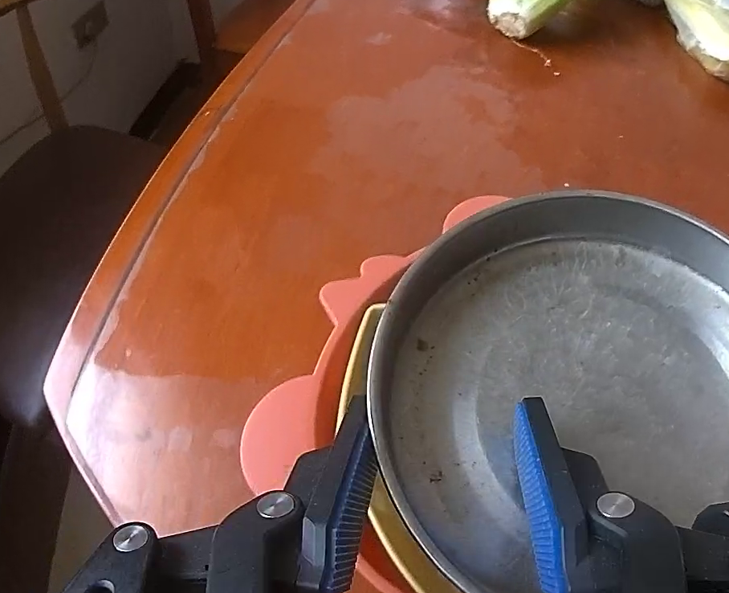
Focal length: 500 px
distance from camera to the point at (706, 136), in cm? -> Looks like 30.1 cm.
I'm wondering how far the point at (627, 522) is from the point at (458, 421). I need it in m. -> approx 0.063 m
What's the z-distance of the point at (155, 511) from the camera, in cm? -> Around 15.9 cm.
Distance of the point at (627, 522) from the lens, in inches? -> About 2.6 in.
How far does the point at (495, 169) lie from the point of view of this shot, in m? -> 0.258 m, roughly.
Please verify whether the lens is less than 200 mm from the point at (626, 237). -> Yes.
